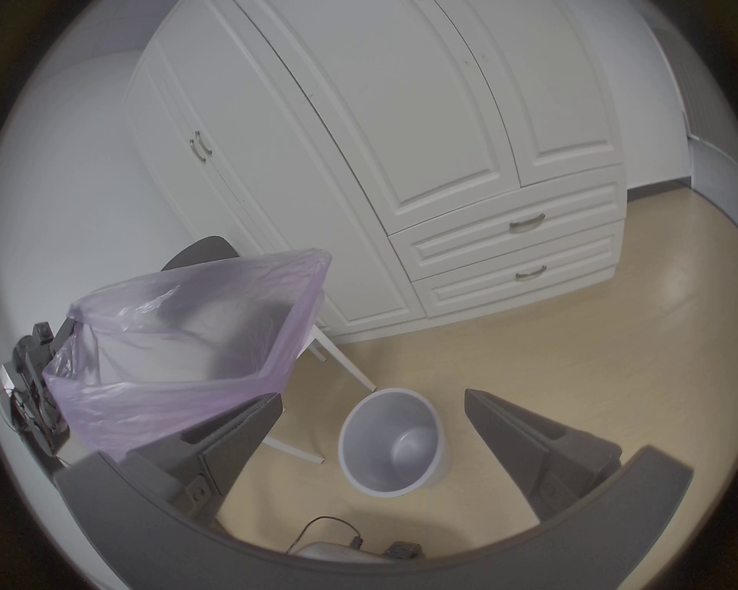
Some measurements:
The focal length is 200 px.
Which is closest to the camera between the spot at pixel (x=496, y=285) and the spot at pixel (x=291, y=448)?
1: the spot at pixel (x=496, y=285) 2: the spot at pixel (x=291, y=448)
2
I'd like to know the distance between the spot at pixel (x=496, y=285) and the spot at pixel (x=292, y=433).
1: 39.5 inches 2: 63.2 inches 3: 101.1 inches 4: 161.8 inches
1
From where this photo was taken, how far away is the spot at pixel (x=242, y=150)?
1: 36.7 inches 2: 74.1 inches 3: 18.2 inches
3
Which is the more distant of the spot at pixel (x=285, y=172) and the spot at pixel (x=292, y=433)?
1: the spot at pixel (x=292, y=433) 2: the spot at pixel (x=285, y=172)
1
Depth-wise, the spot at pixel (x=363, y=221) or the spot at pixel (x=353, y=446): which comes first?
1: the spot at pixel (x=363, y=221) 2: the spot at pixel (x=353, y=446)
2
Using depth, how far is the spot at pixel (x=353, y=446) from the spot at pixel (x=291, y=448)?
1: 10.0 inches 2: 4.8 inches 3: 21.1 inches
1
Distance between the spot at pixel (x=285, y=172) and the spot at pixel (x=363, y=221) please
1: 23.6 inches 2: 10.9 inches
2
